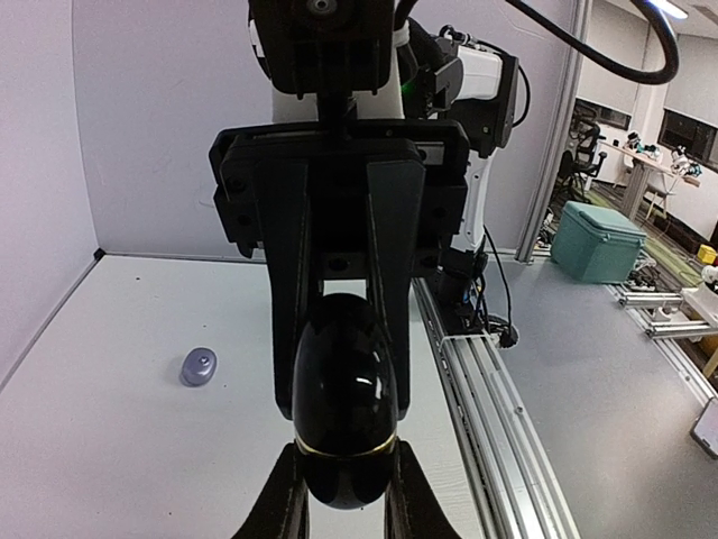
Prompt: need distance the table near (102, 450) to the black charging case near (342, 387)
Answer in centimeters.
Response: 50 centimeters

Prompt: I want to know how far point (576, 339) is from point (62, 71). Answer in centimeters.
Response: 115 centimeters

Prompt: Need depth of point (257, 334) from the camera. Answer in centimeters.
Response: 62 centimeters

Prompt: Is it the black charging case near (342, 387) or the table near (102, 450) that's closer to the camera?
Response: The black charging case

